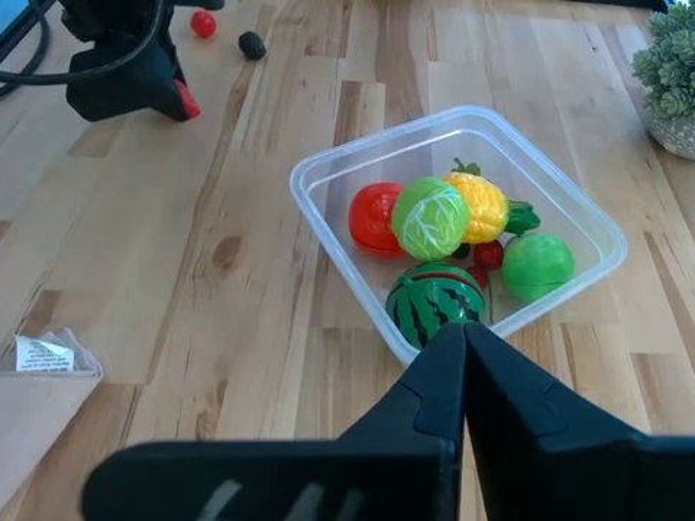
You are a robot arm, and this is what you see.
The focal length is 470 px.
- gripper opening for the striped green melon ball located at (432,209): 5 cm
- less depth (the striped green melon ball located at (432,209) vs the red fruit located at (490,251)): The striped green melon ball
